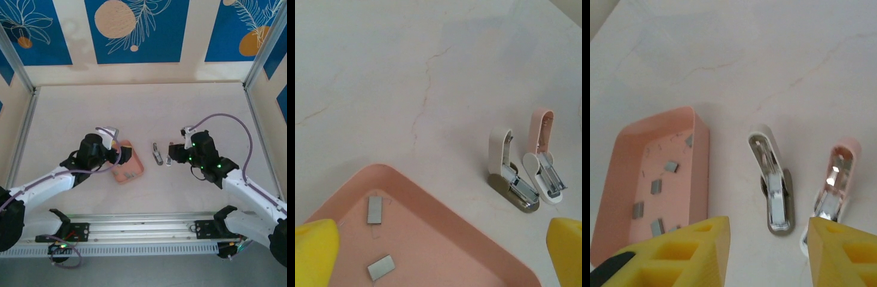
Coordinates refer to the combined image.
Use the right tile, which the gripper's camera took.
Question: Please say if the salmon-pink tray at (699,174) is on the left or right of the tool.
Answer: For the salmon-pink tray at (699,174), it's left.

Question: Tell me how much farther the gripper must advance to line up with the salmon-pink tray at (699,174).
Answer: Around 156 mm to go.

